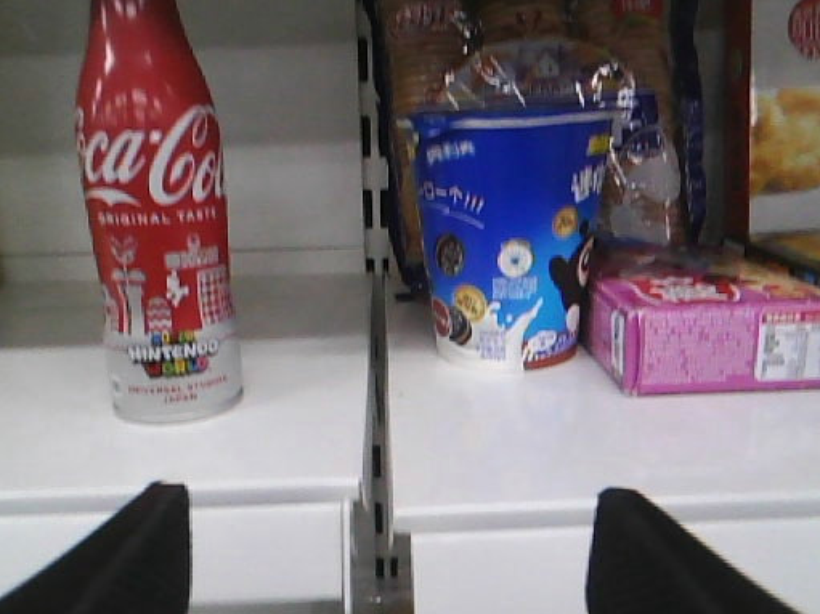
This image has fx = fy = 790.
What about the blue printed cup, within 40 centimetres of the jaw tips? Answer: yes
How far does the arm still need to advance before the fingertips are even with the pink box? I need it in centimeters. Reply in plain English. Answer: 18.9 centimetres ahead.
To center the gripper's aim on the coke, which vertical direction in the camera picture? Reply in plain English. Answer: Up, in its own frame.
Along the approach direction, how far must the gripper still advance to reach the coke? I need it in centimeters. Reply in plain English. Answer: 18.7 centimetres forward.
